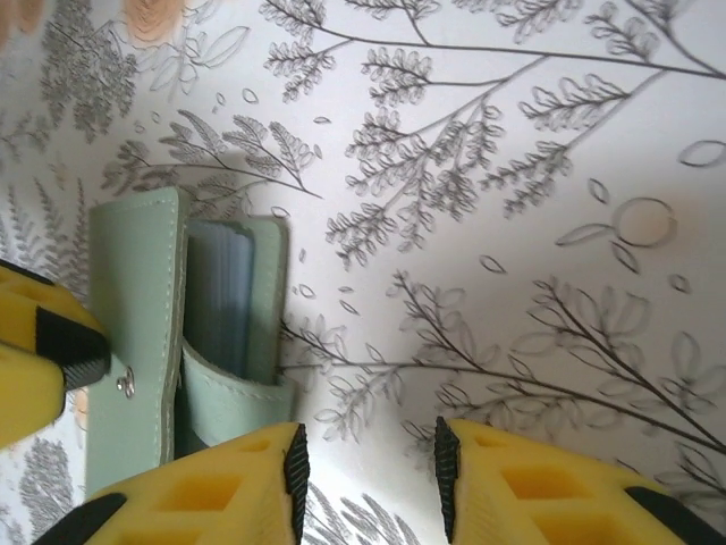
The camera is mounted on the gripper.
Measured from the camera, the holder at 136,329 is 13 cm away.
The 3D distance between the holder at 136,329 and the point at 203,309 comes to 2 cm.
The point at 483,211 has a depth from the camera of 9 cm.
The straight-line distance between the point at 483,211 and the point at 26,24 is 25 cm.
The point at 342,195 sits 11 cm from the camera.
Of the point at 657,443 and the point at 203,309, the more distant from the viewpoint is the point at 203,309.
